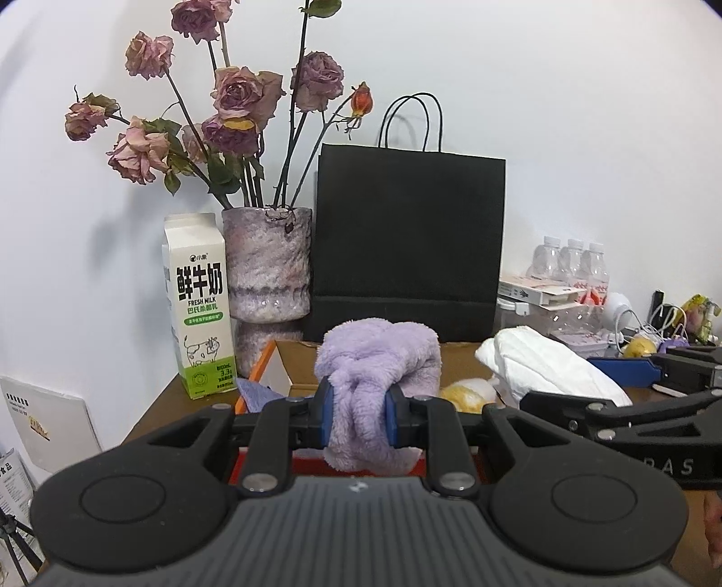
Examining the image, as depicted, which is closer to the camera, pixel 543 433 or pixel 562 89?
pixel 543 433

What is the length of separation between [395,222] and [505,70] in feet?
1.285

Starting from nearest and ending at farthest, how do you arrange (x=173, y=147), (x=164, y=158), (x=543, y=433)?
(x=543, y=433) → (x=164, y=158) → (x=173, y=147)

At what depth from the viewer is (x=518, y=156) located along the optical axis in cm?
50.8

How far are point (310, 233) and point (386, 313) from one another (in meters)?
0.145

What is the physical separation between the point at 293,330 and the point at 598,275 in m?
0.562

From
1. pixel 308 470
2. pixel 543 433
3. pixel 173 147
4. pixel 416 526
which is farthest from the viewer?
pixel 173 147

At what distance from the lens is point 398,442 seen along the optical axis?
0.097 meters

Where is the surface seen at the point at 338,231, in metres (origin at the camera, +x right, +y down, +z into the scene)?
(-0.027, -0.088, 0.419)

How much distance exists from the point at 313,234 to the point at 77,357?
1.965ft

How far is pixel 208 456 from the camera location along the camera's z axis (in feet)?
0.220

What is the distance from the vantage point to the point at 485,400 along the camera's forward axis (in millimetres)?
335

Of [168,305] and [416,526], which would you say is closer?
[416,526]

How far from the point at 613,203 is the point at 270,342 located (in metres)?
0.709

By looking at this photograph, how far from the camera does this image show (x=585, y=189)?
20.83 inches

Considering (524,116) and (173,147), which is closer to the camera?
(173,147)

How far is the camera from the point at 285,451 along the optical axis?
0.070m

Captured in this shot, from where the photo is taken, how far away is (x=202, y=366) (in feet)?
1.273

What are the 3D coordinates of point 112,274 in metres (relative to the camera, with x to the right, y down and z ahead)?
(-0.461, -0.050, 0.503)

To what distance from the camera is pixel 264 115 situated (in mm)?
300

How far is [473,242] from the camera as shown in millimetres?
421

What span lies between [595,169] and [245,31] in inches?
27.98

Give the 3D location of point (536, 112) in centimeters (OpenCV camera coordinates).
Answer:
(32.8, -34.9, 48.9)
